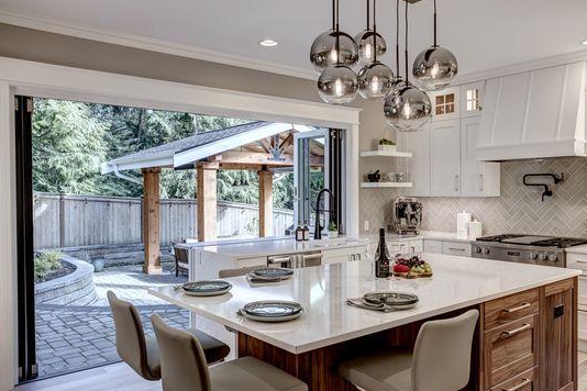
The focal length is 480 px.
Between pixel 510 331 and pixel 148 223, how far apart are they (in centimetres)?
699

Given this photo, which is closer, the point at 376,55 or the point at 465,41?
the point at 376,55

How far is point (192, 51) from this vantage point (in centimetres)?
426

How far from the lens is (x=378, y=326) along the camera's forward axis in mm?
1876

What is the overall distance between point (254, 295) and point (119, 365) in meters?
2.22

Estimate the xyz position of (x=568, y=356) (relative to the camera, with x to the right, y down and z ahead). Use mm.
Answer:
(1760, 1030, 2999)

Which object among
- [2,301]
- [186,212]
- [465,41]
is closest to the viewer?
[2,301]

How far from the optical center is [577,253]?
416 centimetres

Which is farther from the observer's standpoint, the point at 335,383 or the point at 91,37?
the point at 91,37

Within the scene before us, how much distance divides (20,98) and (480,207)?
4.74m

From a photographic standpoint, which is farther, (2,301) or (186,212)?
(186,212)

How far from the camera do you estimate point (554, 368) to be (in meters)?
2.88

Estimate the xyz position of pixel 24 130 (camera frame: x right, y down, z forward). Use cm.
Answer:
(-204, -50, 368)

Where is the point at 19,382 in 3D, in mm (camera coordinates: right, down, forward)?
(-2042, 1396, 3597)

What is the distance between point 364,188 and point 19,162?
3.53 metres

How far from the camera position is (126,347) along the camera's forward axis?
2.33 m

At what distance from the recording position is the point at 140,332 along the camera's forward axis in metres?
2.22

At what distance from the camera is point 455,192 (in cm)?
552

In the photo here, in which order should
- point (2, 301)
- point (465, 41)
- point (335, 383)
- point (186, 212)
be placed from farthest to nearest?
point (186, 212), point (465, 41), point (2, 301), point (335, 383)

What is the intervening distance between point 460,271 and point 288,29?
2.25 m

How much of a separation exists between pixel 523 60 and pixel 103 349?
4.92 metres

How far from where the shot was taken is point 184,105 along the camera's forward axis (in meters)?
4.26

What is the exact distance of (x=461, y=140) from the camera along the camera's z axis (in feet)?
17.9
